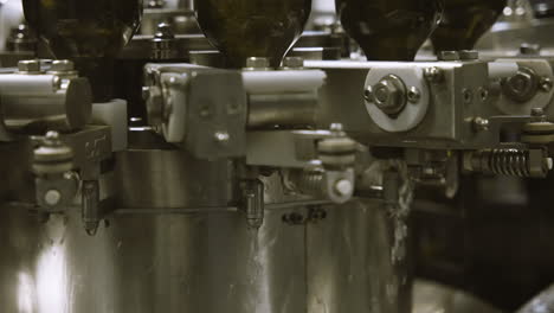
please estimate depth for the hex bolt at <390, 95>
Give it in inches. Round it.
31 in
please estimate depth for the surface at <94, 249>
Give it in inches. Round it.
33 in
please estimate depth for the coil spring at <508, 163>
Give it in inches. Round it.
34 in
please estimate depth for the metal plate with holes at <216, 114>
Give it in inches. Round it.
29 in
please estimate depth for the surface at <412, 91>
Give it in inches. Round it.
31 in
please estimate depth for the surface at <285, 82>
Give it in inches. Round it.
30 in
